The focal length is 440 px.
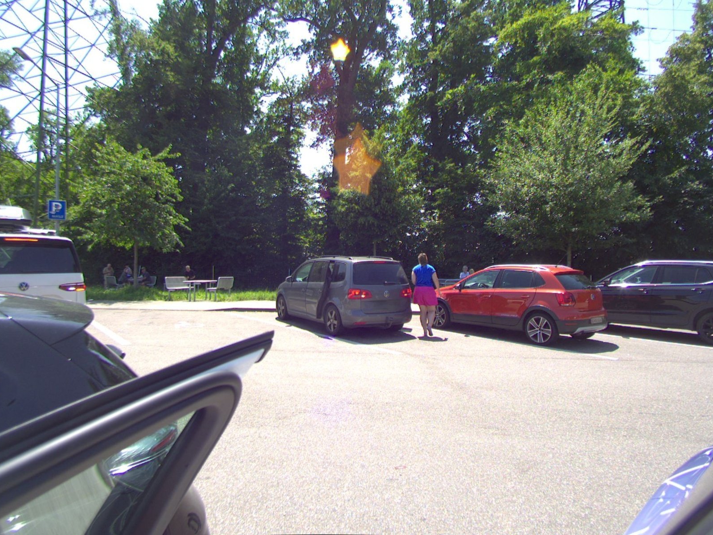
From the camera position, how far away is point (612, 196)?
51.4ft

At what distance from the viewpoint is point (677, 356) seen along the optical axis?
7447 millimetres

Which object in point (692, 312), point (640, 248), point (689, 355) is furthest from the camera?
point (640, 248)

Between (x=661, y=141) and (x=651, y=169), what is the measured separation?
1.28 meters

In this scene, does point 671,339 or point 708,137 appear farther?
point 708,137

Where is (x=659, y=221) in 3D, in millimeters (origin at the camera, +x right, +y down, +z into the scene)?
(15116, -2115, 21757)

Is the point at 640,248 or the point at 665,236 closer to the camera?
the point at 640,248

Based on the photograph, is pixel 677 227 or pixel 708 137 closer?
pixel 677 227

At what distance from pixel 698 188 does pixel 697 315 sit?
15.0 meters

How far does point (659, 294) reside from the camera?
938 cm

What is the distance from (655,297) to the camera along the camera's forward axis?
31.3ft

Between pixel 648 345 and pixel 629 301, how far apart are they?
1599 millimetres

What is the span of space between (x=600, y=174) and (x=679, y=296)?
322 inches

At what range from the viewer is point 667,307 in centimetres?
934

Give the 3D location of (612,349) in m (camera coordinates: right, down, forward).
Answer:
(4.68, 1.37, 7.91)

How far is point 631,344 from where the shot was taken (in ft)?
27.8

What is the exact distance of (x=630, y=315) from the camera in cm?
984

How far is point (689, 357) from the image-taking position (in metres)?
7.36

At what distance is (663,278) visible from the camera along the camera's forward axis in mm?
9538

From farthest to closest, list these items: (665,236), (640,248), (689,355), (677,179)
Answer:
(665,236) → (677,179) → (640,248) → (689,355)

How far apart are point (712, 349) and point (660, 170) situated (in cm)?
1644

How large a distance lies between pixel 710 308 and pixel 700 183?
13601mm

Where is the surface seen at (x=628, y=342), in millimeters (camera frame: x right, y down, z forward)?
(5368, 1350, 8562)
